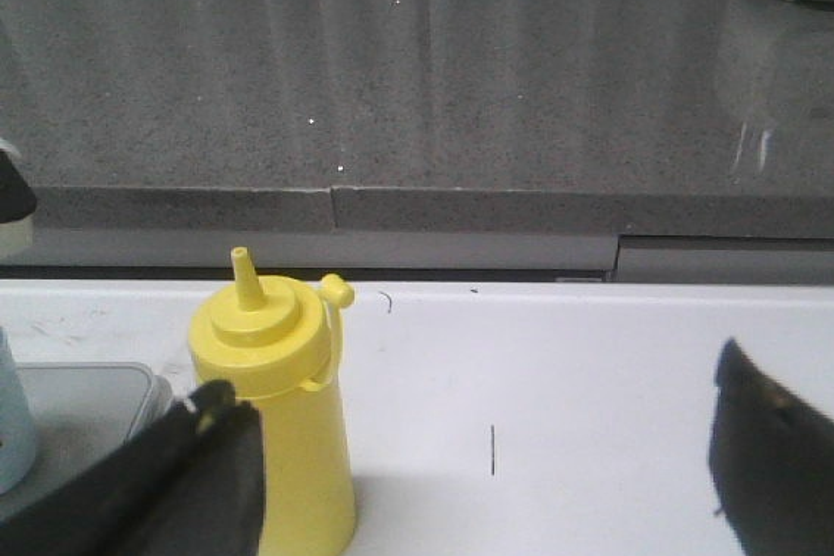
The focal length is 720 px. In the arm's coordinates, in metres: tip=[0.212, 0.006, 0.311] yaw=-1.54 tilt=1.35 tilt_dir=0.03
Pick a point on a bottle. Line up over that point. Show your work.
Bottle: pixel (266, 334)
Going straight down, the gripper lands: below the image
Error right in the image ≈ -0.091 m
Error up in the image ≈ 0.152 m
Image right, in the arm's axes = (cos(yaw), sin(yaw)) = (cos(-1.54), sin(-1.54)) = (0.031, -1.000)
Image up, in the arm's axes = (-sin(yaw), cos(yaw)) = (1.000, 0.031)
Move = error right × image right + error up × image up = -0.091 × (0.031, -1.000) + 0.152 × (1.000, 0.031) = (0.149, 0.096) m
New position = tip + move = (0.212, 0.006) + (0.149, 0.096) = (0.361, 0.102) m
Distance to move = √(0.149² + 0.096²) = 0.177 m
Lined up before the move (within 0.02 m)? 0.177 ≥ 0.02, so no
